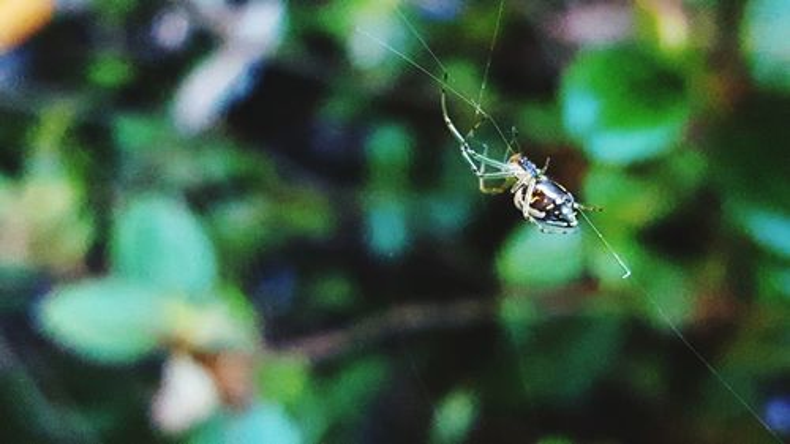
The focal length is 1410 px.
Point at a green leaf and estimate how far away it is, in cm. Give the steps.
Pixel: (623, 105)
Endpoints: (561, 84), (684, 125)
Span in pixels = sqrt((684 - 561)^2 + (125 - 84)^2) = 130 px
Actual span: about 2.2 cm
Distance = focal length * actual span / span in pixels = 1410 * 2.2 / 130 = 23.9 cm
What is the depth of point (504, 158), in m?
0.288
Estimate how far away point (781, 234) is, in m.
0.231
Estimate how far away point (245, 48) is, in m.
0.309
